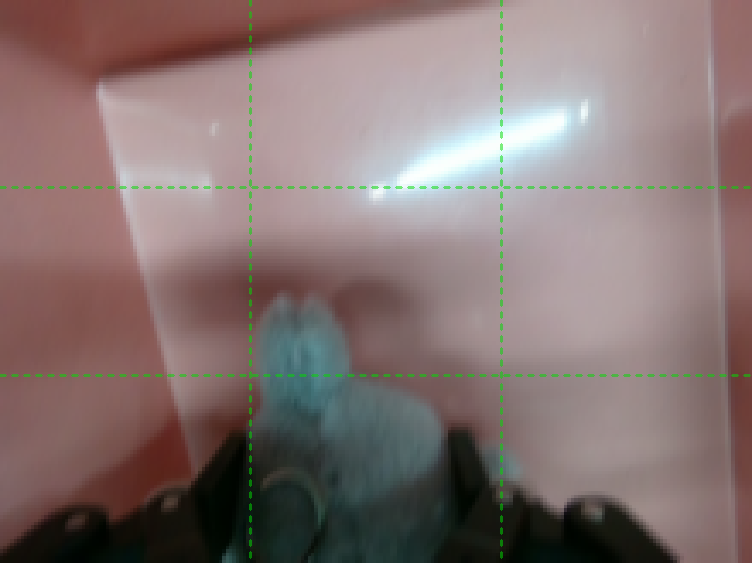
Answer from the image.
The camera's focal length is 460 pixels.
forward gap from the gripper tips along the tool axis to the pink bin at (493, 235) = 13 mm
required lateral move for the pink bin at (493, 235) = right
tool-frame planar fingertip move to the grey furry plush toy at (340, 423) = left by 1 mm and up by 21 mm
